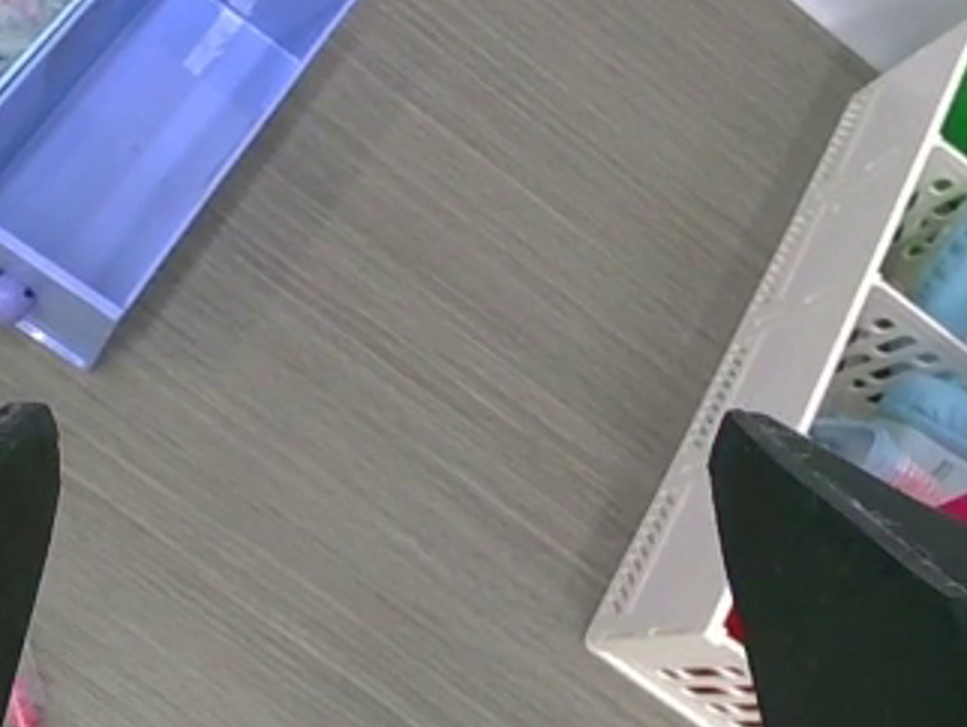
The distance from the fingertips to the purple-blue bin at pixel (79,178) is 0.34 meters.
